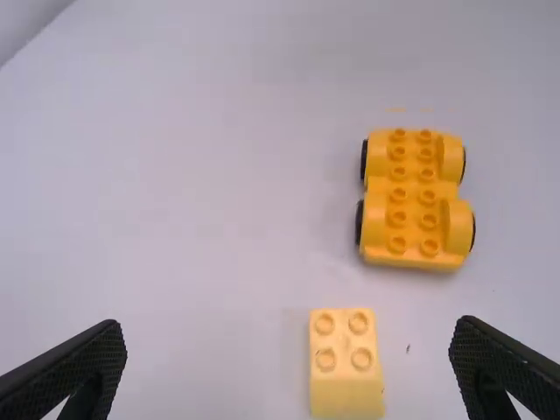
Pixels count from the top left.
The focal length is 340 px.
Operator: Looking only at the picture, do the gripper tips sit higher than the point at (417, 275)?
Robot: no
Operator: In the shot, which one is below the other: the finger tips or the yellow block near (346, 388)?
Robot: the yellow block near (346, 388)
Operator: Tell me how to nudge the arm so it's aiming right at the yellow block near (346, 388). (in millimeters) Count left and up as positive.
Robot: (-26, -63)
